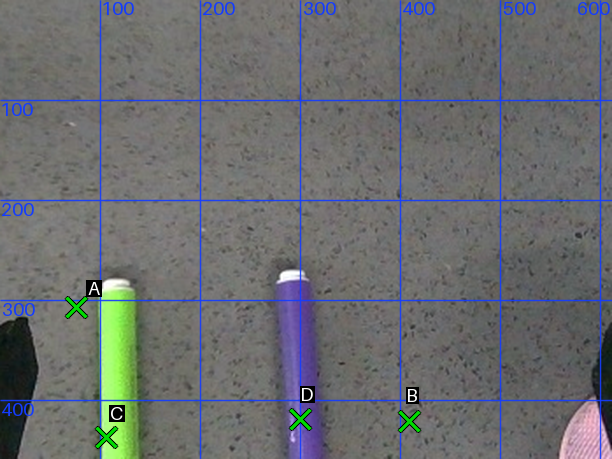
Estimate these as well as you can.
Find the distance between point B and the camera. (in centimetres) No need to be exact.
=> 33
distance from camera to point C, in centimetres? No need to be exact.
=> 29
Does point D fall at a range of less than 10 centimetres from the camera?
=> No
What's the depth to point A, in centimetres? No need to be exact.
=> 31
